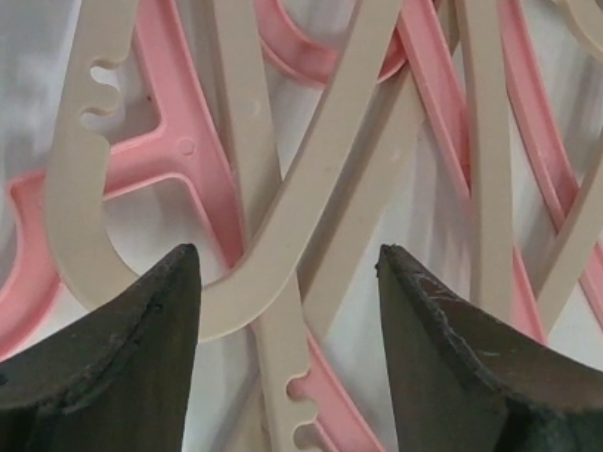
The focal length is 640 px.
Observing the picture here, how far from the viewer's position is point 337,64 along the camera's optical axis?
21.8 centimetres

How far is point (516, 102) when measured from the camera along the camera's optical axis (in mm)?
278

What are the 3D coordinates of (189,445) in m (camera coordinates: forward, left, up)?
(0.214, 0.037, -0.072)

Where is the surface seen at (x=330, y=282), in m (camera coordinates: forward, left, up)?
(0.235, -0.010, -0.021)

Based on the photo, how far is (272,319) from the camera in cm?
20.7

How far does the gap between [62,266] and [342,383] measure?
0.366 ft

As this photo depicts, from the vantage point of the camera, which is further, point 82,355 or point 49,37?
point 49,37

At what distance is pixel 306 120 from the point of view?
235 mm

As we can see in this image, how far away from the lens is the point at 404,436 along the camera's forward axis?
0.116m

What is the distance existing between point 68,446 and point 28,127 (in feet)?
0.505

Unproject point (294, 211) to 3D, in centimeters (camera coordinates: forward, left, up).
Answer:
(20.9, 0.2, 0.5)

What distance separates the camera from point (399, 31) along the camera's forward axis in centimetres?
24.4

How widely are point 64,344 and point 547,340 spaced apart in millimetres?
225

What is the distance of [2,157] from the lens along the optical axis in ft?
0.627

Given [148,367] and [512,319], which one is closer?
[148,367]

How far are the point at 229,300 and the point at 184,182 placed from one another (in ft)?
0.143

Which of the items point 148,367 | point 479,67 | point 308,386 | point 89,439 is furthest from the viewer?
point 479,67

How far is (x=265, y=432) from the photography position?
22.2 centimetres

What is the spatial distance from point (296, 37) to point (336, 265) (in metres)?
0.086

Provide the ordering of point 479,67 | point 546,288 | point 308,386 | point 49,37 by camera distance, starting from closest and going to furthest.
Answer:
point 49,37 → point 308,386 → point 479,67 → point 546,288

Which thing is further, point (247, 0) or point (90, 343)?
point (247, 0)

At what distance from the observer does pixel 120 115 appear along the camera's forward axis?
0.206 m

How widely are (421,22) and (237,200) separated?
0.341 feet
